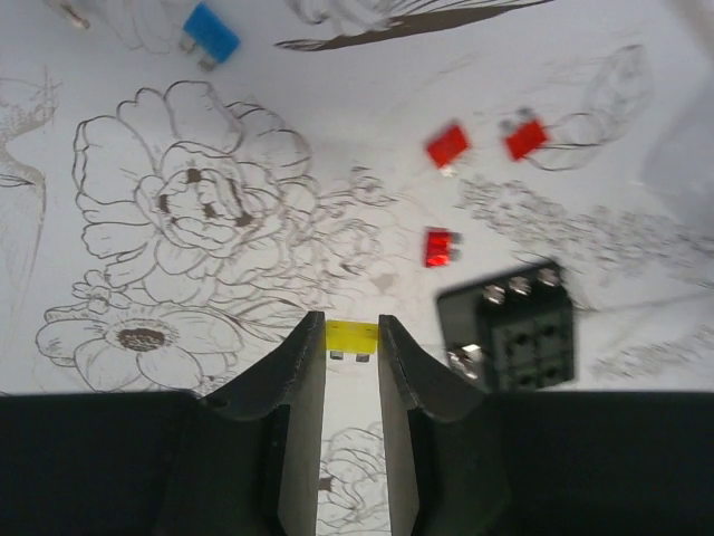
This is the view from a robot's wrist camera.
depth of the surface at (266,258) ~8.5 inches
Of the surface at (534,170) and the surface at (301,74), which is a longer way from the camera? the surface at (534,170)
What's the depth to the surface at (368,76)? ~7.2 inches
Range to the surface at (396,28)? ~7.0 inches
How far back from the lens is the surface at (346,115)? ~7.5 inches
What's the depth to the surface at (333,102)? ~7.3 inches
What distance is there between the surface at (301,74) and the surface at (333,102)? ~0.7 inches
